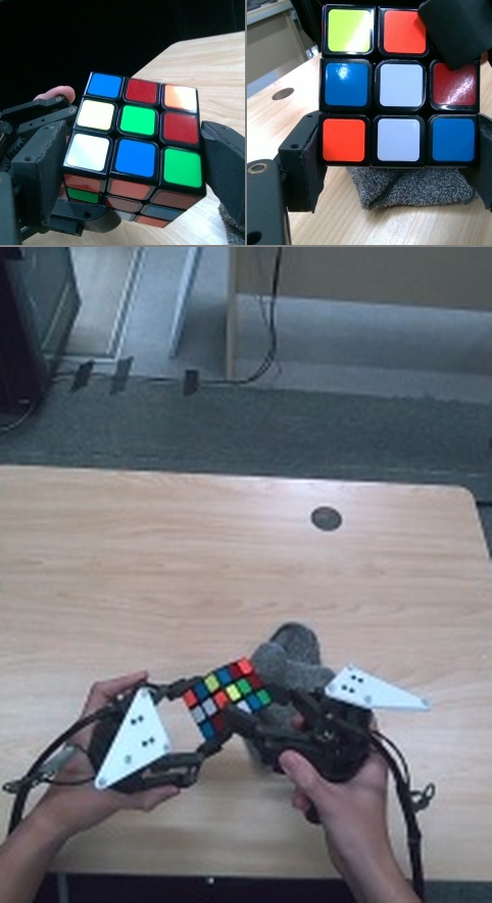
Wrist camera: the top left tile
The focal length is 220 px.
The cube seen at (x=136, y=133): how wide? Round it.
5 cm
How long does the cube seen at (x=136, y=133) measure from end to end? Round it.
8 cm
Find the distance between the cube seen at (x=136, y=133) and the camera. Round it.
9 cm
